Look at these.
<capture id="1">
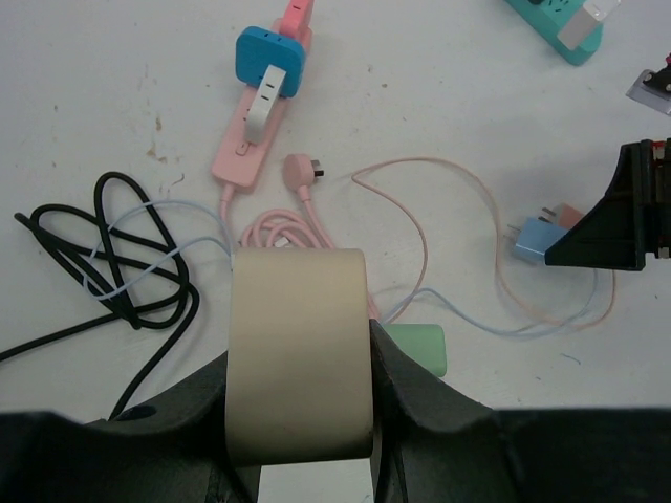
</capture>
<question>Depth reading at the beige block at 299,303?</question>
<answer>9.8 cm.</answer>
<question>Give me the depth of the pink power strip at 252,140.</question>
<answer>39.2 cm.</answer>
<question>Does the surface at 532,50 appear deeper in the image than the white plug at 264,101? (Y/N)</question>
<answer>Y.</answer>
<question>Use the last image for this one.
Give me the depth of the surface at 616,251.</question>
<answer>33.6 cm.</answer>
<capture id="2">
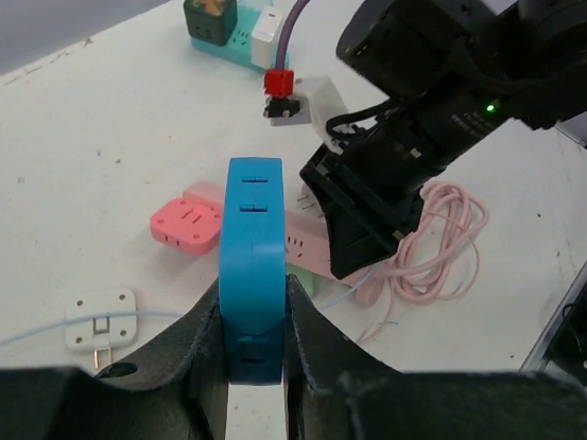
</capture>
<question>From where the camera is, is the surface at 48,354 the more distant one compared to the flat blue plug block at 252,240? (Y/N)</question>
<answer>Y.</answer>
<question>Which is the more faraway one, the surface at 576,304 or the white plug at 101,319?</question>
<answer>The surface at 576,304.</answer>
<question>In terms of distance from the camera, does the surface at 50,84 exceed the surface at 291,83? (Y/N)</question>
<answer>Y.</answer>
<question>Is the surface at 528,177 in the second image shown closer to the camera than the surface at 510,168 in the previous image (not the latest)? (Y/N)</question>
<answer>N.</answer>
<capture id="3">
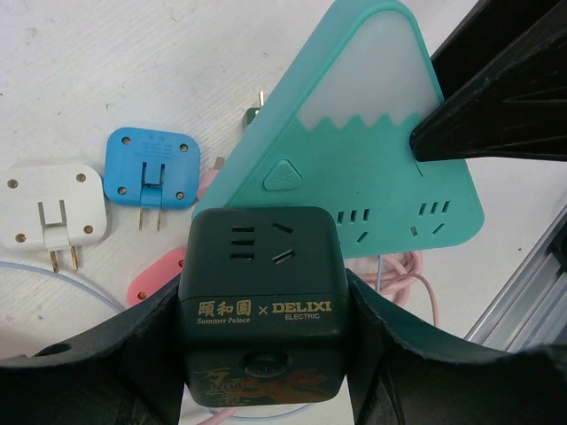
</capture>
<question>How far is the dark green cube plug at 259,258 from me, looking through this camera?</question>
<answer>11.3 cm.</answer>
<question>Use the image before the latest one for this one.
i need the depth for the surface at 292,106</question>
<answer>31.4 cm.</answer>
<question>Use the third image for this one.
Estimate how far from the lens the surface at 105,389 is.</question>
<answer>6.3 cm.</answer>
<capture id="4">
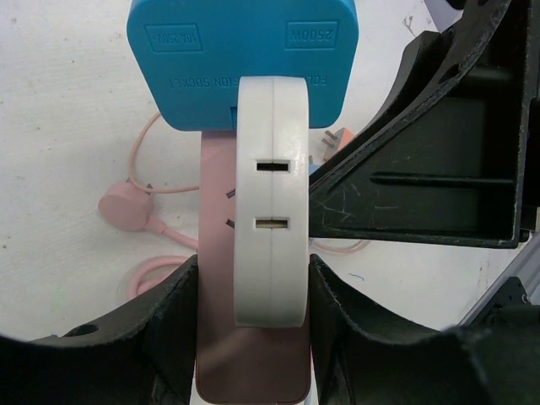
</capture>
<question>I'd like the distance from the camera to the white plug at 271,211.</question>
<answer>9.7 cm.</answer>
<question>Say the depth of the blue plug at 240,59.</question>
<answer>9.9 cm.</answer>
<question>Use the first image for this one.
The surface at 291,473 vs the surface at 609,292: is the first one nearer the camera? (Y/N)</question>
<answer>Y.</answer>
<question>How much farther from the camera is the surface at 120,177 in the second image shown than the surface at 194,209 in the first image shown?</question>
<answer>7.4 cm.</answer>
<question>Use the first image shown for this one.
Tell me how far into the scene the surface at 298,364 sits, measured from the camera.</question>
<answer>9.3 cm.</answer>
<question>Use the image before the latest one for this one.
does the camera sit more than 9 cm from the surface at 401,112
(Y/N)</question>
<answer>Y.</answer>
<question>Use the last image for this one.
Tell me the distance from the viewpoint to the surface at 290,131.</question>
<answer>9.9 cm.</answer>
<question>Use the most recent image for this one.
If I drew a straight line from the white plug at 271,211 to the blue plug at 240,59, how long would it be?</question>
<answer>4.7 cm.</answer>
